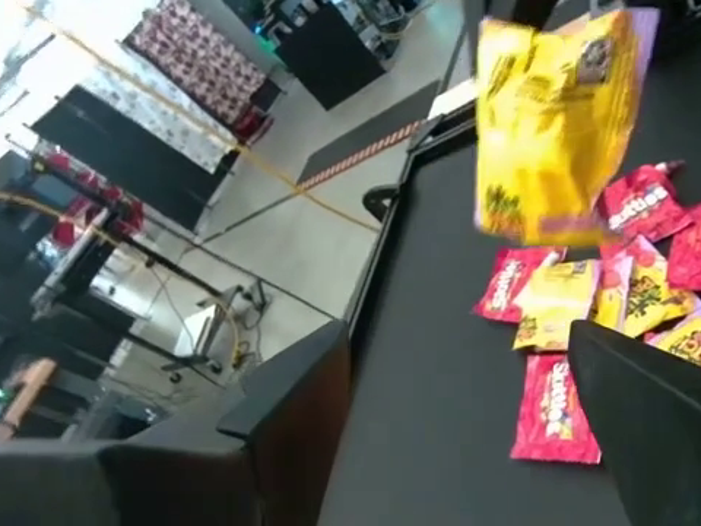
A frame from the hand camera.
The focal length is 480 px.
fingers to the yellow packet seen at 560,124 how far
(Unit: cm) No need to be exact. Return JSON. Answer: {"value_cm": 9}
